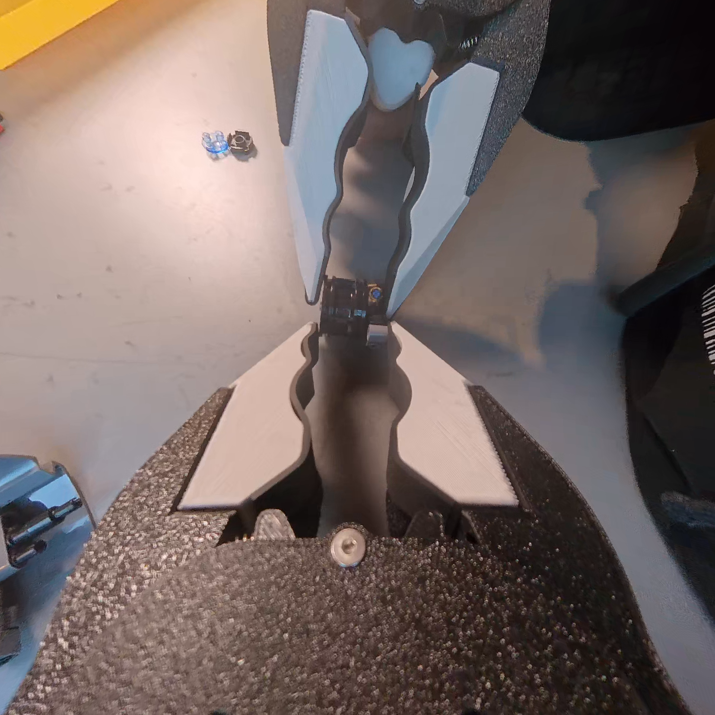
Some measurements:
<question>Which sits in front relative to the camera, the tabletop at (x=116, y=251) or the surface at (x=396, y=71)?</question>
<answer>the surface at (x=396, y=71)</answer>
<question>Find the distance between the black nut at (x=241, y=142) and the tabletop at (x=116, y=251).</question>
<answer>about 10.0cm</answer>
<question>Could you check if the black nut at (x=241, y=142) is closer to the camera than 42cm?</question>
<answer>yes</answer>
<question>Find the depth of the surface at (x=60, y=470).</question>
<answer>about 13.1cm</answer>
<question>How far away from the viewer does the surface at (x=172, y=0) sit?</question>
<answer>about 22.9cm</answer>
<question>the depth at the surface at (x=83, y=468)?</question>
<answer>about 13.6cm</answer>
